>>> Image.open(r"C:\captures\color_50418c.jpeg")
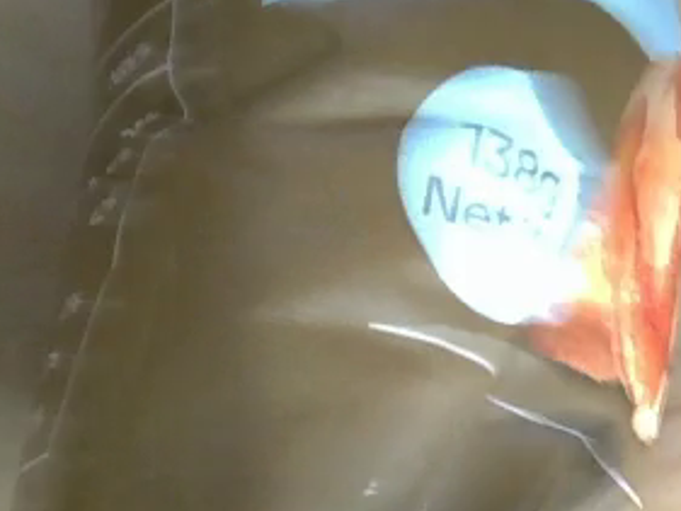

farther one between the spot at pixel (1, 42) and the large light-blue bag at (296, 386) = spot at pixel (1, 42)
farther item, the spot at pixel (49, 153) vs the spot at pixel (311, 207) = spot at pixel (49, 153)
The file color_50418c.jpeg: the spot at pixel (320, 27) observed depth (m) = 0.093
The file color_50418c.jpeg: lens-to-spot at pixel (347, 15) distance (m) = 0.093
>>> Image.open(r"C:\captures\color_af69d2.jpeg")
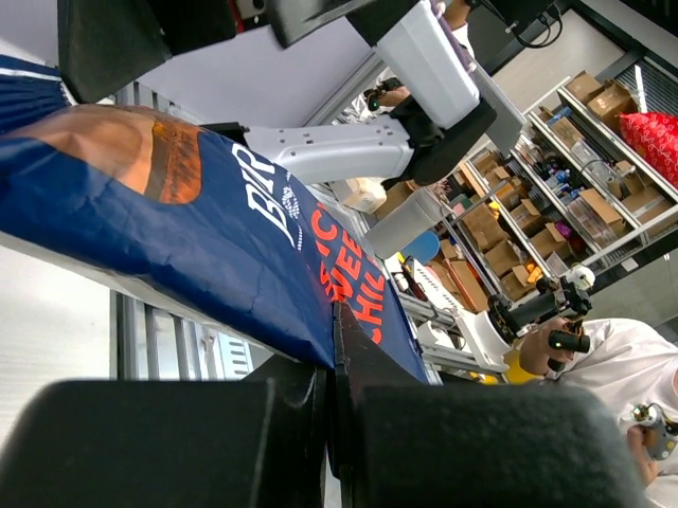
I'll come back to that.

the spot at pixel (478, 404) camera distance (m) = 0.035
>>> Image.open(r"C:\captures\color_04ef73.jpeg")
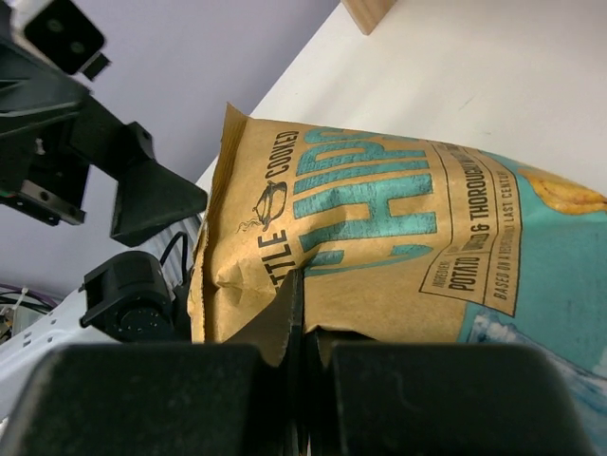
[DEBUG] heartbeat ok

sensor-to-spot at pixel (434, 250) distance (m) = 0.125
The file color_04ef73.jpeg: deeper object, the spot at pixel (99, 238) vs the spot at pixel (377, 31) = spot at pixel (99, 238)
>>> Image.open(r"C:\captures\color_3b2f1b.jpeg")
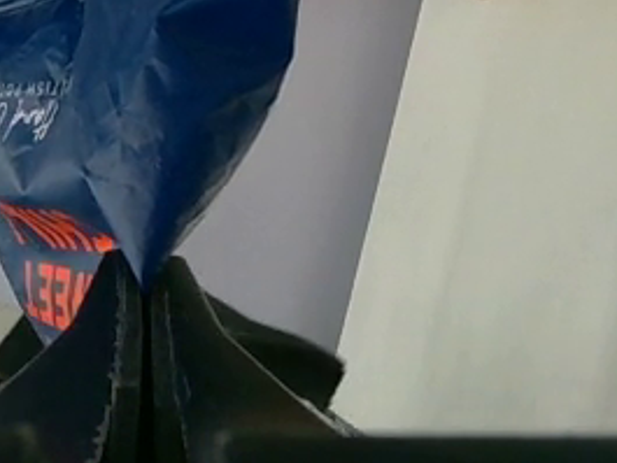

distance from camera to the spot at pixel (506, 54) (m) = 0.688
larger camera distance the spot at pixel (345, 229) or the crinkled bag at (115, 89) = spot at pixel (345, 229)
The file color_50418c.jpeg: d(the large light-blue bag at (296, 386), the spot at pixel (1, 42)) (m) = 0.135
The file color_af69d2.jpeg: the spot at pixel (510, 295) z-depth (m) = 3.533
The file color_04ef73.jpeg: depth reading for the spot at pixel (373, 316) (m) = 0.094
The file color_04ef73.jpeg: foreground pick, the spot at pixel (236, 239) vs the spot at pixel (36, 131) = spot at pixel (236, 239)
